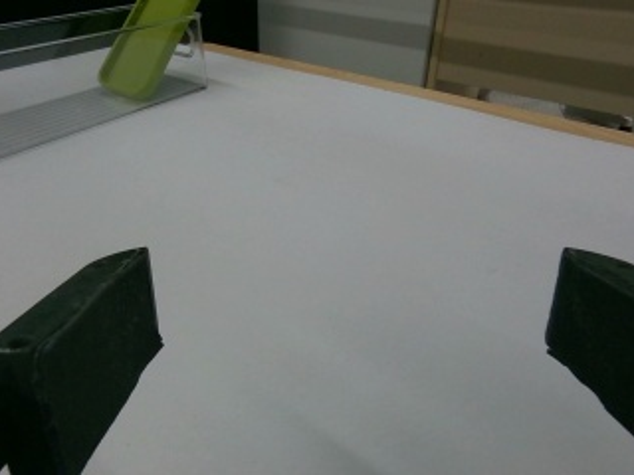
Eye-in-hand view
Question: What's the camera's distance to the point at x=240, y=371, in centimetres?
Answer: 18.3

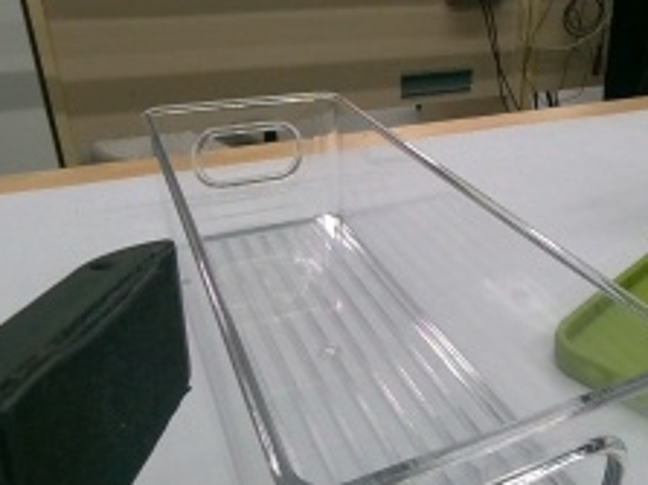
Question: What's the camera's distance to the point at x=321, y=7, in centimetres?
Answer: 147.8

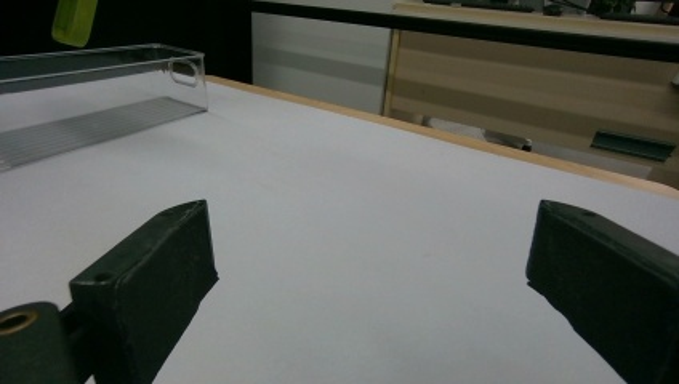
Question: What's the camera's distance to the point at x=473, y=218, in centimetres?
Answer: 28.7

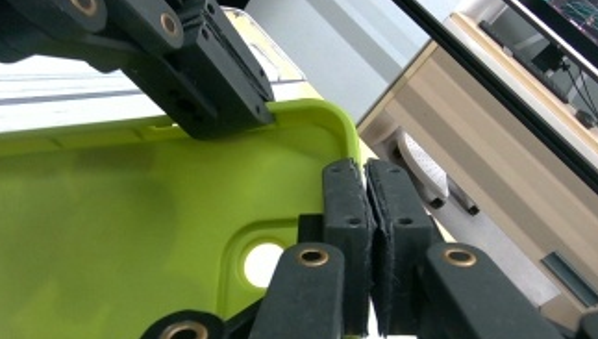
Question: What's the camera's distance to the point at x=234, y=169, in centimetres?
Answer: 11.7

